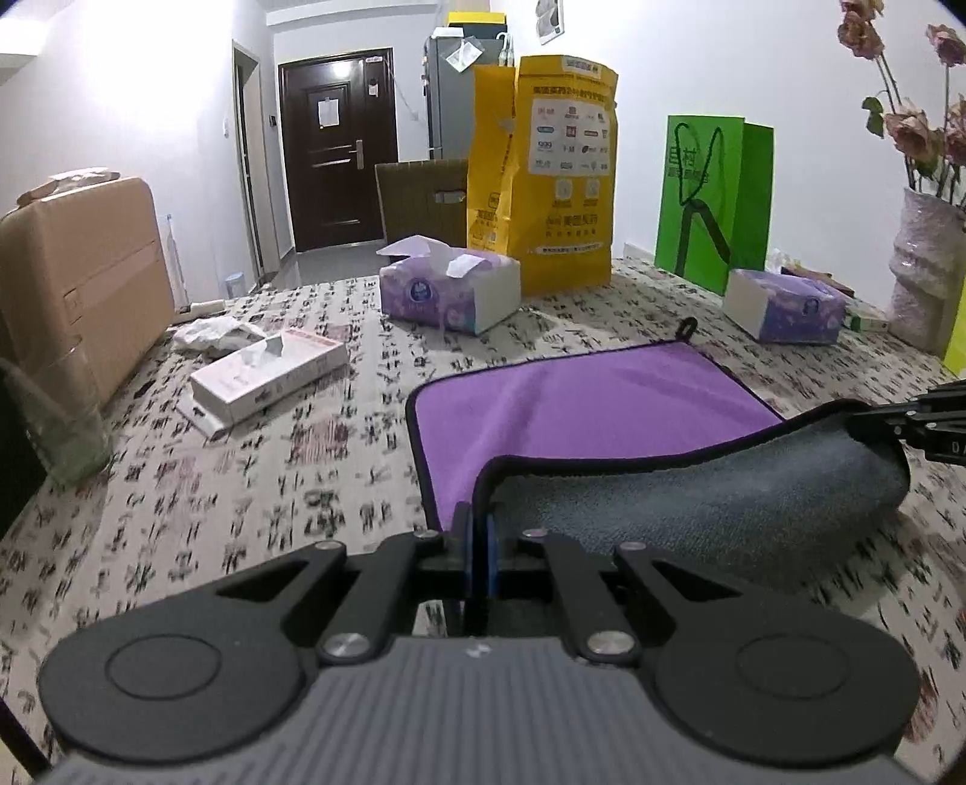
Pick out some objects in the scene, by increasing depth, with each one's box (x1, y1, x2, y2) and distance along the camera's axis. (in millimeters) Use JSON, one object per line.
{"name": "white tissue box", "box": [178, 330, 348, 438], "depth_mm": 333}
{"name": "purple tissue pack", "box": [723, 269, 848, 344], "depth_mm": 412}
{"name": "purple tissue pack", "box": [377, 236, 521, 335], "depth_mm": 444}
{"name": "yellow paper bag", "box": [467, 56, 618, 296], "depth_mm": 455}
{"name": "green gift bag", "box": [656, 116, 773, 294], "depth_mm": 556}
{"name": "brown chair", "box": [376, 160, 468, 248], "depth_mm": 1135}
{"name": "gray refrigerator", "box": [424, 38, 503, 160], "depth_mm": 2484}

